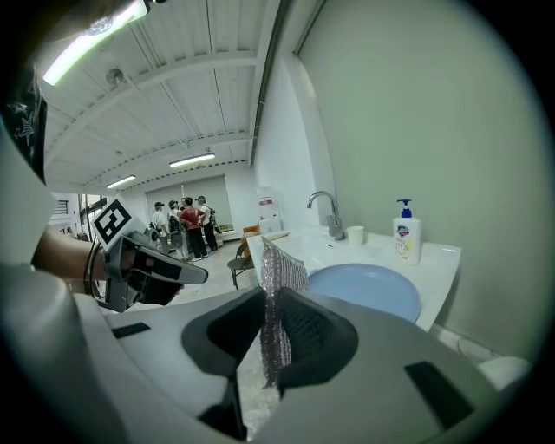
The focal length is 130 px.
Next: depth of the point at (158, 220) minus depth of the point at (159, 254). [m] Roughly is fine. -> 2.4 m
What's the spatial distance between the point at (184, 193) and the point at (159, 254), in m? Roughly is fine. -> 4.7 m
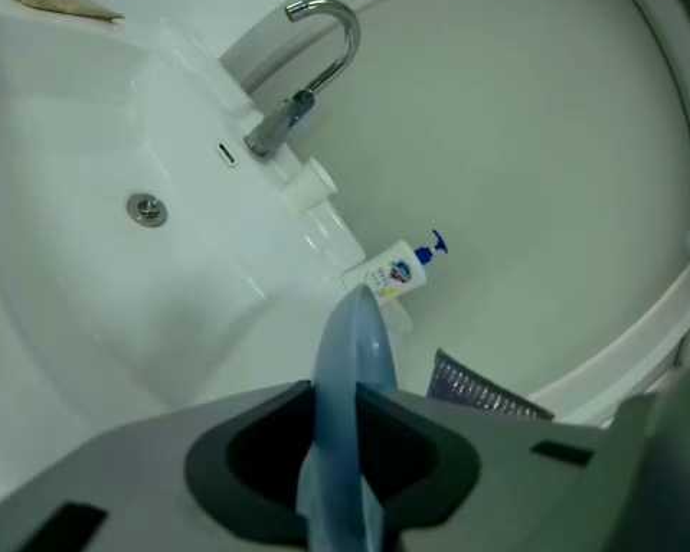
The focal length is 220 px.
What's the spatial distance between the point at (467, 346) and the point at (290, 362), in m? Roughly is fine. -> 0.7 m
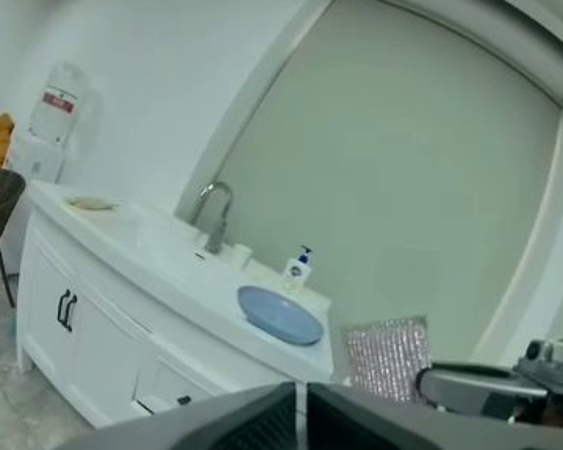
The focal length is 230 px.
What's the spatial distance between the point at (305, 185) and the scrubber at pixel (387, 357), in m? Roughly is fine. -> 1.0 m
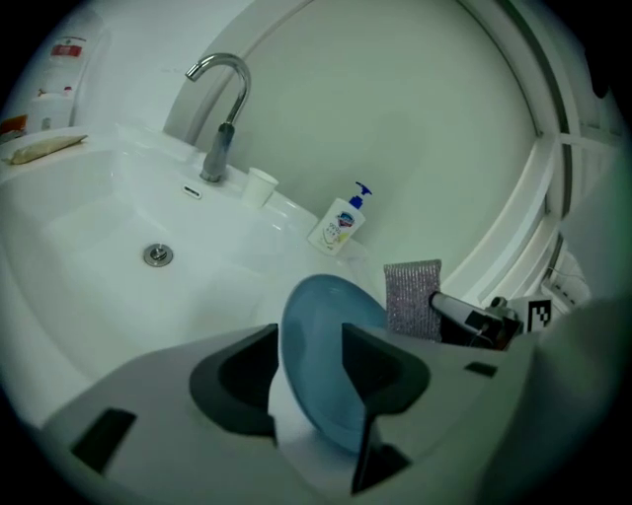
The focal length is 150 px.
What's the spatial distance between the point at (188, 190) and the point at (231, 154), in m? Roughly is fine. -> 0.3 m
